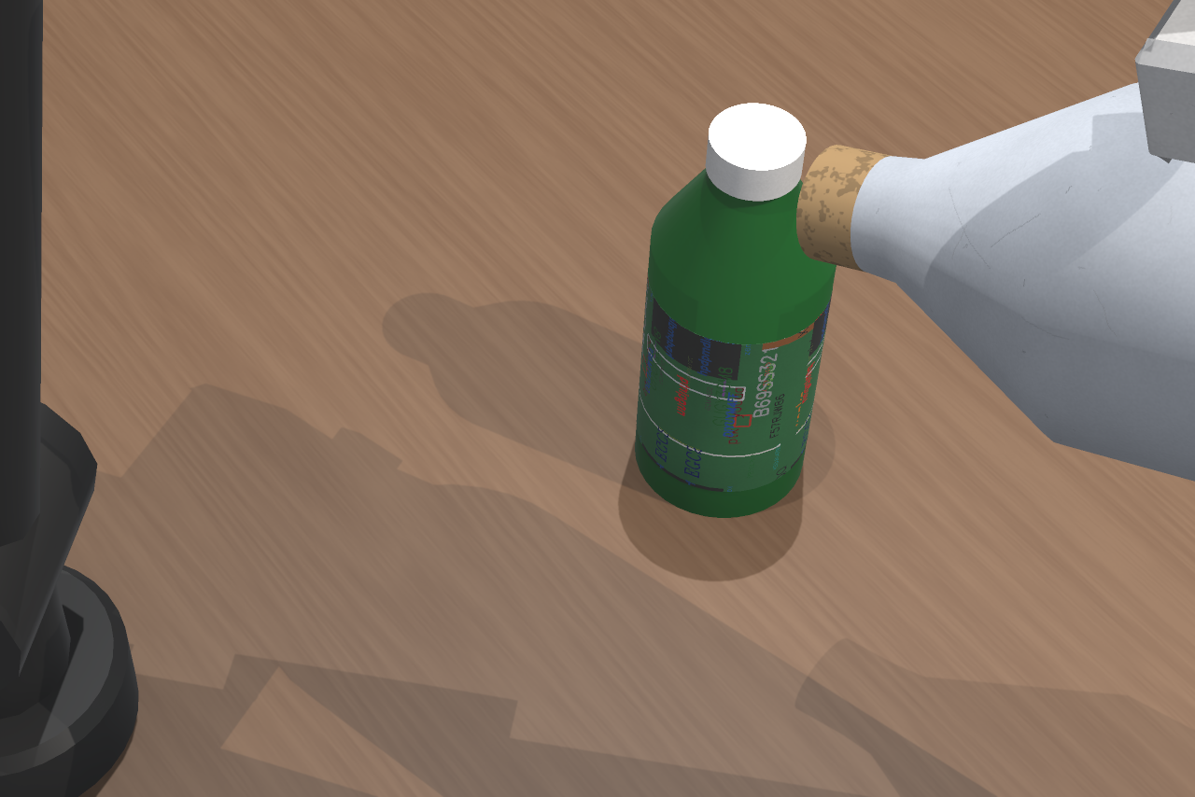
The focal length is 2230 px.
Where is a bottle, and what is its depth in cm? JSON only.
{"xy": [732, 325], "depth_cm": 70.4}
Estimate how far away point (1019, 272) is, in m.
0.497
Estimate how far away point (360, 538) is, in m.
0.769
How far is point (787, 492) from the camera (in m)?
0.787
